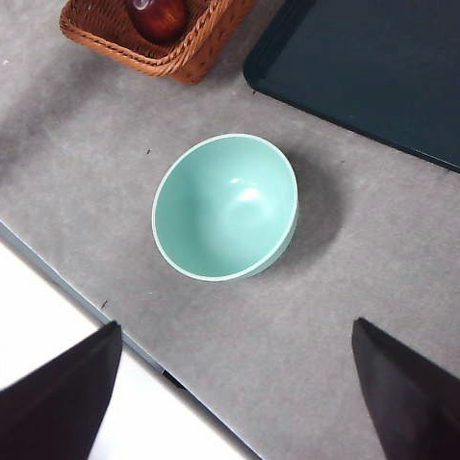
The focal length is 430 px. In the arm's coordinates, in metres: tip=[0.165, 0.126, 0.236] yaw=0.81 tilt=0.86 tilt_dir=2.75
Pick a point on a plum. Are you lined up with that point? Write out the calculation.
Plum: pixel (159, 15)
Going straight down, the gripper lands at: (354, 387)
Offset right in the picture ≈ -0.150 m
Offset up in the picture ≈ 0.356 m
Picture right, in the arm's axes = (cos(yaw), sin(yaw)) = (cos(0.81), sin(0.81)) = (0.689, 0.724)
Picture up, in the arm's axes = (-sin(yaw), cos(yaw)) = (-0.724, 0.689)
Move = offset right × picture right + offset up × picture up = -0.150 × (0.689, 0.724) + 0.356 × (-0.724, 0.689) = (-0.361, 0.137) m
Target = tip + move = (0.165, 0.126) + (-0.361, 0.137) = (-0.196, 0.263) m
Distance to move = √((-0.361)² + 0.137²) = 0.386 m
Lined up (within 0.02 m)? 0.386 ≥ 0.02, so no
